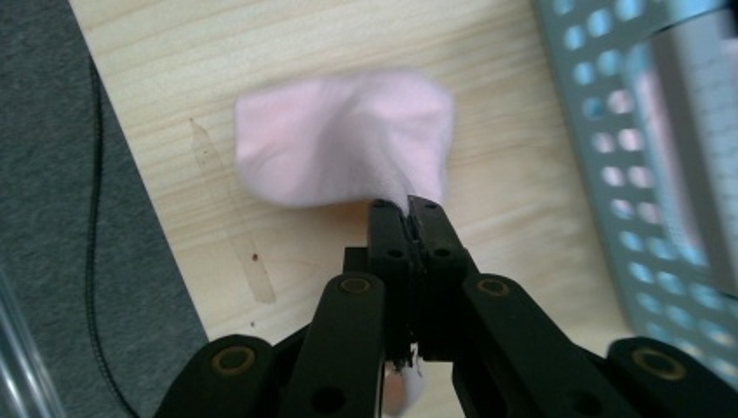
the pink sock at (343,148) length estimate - 9.4 cm
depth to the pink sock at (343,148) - 15.2 cm
